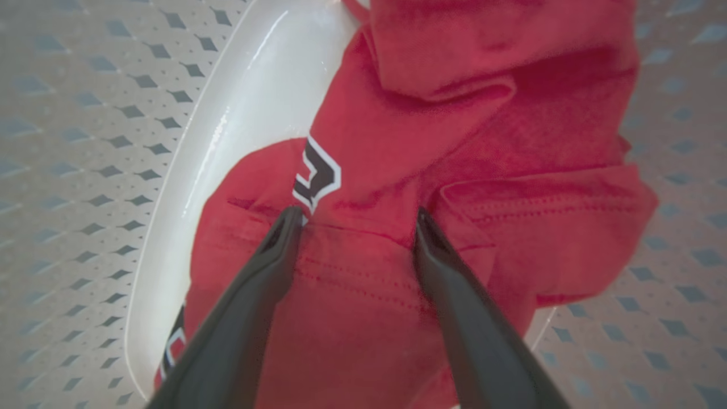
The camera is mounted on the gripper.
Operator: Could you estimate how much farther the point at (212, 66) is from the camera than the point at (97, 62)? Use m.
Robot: 0.035 meters
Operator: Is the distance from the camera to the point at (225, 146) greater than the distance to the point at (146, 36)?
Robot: yes
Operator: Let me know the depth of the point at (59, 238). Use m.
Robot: 0.105 meters
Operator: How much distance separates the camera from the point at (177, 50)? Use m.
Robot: 0.115 meters
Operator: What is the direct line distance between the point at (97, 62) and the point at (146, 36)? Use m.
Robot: 0.020 meters
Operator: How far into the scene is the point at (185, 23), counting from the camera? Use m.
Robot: 0.111 meters
